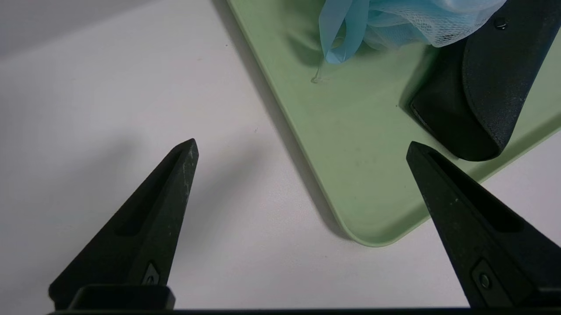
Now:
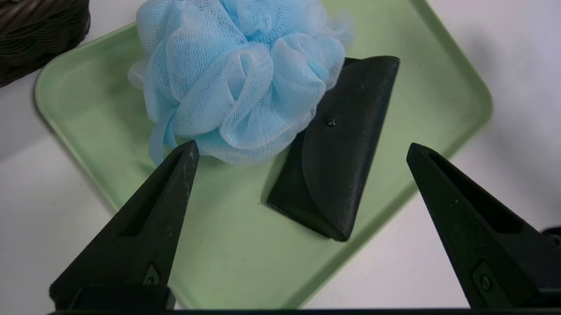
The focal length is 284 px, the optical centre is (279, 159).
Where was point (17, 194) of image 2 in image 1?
[168, 41]
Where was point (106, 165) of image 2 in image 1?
[255, 29]
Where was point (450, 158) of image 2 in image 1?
out of view
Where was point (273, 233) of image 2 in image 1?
[406, 140]
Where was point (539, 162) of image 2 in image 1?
out of view
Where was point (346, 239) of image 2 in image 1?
[496, 154]
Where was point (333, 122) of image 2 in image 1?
[503, 26]
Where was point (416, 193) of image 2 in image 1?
[553, 132]
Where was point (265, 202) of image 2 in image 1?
[404, 105]
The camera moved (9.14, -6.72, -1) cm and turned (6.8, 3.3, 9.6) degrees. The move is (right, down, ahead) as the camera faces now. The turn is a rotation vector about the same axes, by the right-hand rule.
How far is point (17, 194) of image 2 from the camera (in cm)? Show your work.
In image 1: (168, 41)
Lens distortion: small
Without the rotation = (168, 41) rotated by (-6.8, -3.3, -9.6) degrees = (138, 97)
Parallax in x = 138 - 17 = 121 px
Pixels from centre = 138 - 279 = -141 px
Depth = (focal length · move right - pixels from centre · move ahead) / parallax = (284 · 9.14 - (-141) · (-1)) / 121 = (2595.76 - 141) / 121 = 2454.76 / 121 = 20.3 cm
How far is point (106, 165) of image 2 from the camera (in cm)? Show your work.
In image 1: (255, 29)
Lens distortion: small
Without the rotation = (255, 29) rotated by (-6.8, -3.3, -9.6) degrees = (222, 74)
Parallax in x = 222 - 106 = 116 px
Pixels from centre = 222 - 279 = -57 px
Depth = (focal length · move right - pixels from centre · move ahead) / parallax = (284 · 9.14 - (-57) · (-1)) / 116 = (2595.76 - 57) / 116 = 2538.76 / 116 = 21.9 cm
